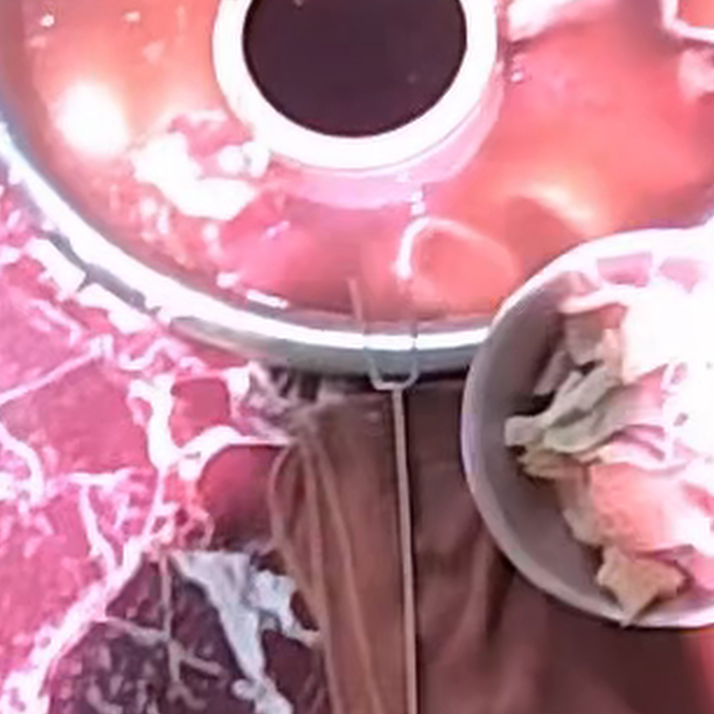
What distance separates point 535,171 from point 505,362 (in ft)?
0.448

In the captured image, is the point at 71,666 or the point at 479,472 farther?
the point at 71,666

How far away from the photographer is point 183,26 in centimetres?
71.9

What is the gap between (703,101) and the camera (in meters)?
0.679

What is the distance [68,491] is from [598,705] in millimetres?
241

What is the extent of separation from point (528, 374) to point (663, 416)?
0.064 meters

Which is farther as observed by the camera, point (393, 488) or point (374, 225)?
point (374, 225)

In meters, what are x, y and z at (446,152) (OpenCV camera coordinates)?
(0.043, -0.097, 0.693)

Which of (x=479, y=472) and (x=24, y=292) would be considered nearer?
(x=479, y=472)

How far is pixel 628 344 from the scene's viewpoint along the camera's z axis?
0.566 metres

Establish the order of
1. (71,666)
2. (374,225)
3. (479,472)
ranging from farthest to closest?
(374,225) > (71,666) > (479,472)

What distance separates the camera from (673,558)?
0.561 m

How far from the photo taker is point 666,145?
67.7cm

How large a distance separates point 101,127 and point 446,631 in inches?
11.56

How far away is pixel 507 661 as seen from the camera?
601 millimetres

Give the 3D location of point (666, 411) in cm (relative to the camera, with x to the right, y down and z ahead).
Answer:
(11.8, 2.1, 55.2)

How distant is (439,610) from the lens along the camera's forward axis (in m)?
0.608

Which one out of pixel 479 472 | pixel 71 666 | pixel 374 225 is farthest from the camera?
pixel 374 225

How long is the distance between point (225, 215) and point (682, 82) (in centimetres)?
22.5

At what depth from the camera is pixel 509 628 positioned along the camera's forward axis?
23.78 inches

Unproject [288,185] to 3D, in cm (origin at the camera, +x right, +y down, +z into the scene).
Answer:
(-3.1, -7.9, 68.2)

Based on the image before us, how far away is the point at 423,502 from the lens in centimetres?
61.7

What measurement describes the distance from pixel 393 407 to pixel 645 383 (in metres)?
0.114
